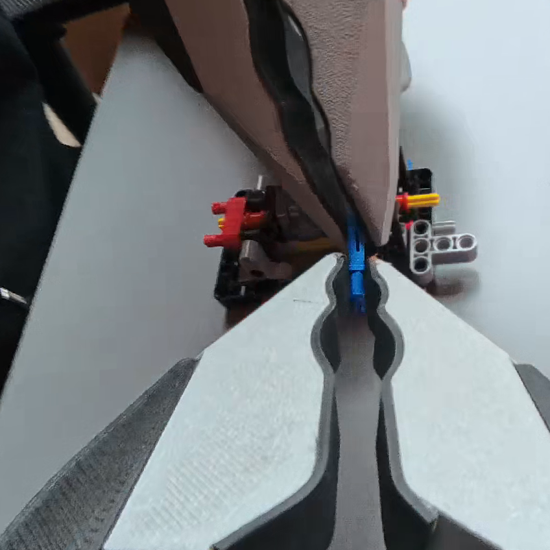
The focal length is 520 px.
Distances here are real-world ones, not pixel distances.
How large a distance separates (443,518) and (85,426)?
188 mm

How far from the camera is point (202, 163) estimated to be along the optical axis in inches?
11.09

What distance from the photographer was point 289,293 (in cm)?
11.7

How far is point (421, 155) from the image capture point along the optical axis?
0.738ft

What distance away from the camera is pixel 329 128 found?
0.466 feet

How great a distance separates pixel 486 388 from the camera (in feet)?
0.274

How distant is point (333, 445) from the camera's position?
0.256 feet

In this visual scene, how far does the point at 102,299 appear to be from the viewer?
258mm

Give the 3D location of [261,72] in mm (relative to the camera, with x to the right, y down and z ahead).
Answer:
(-2, -55, 150)

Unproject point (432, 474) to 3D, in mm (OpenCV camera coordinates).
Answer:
(23, 28, 70)

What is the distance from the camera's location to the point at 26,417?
9.40 inches

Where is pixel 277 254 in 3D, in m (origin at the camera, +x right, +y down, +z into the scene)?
(0.003, -0.008, 0.213)

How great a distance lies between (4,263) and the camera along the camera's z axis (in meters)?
0.310
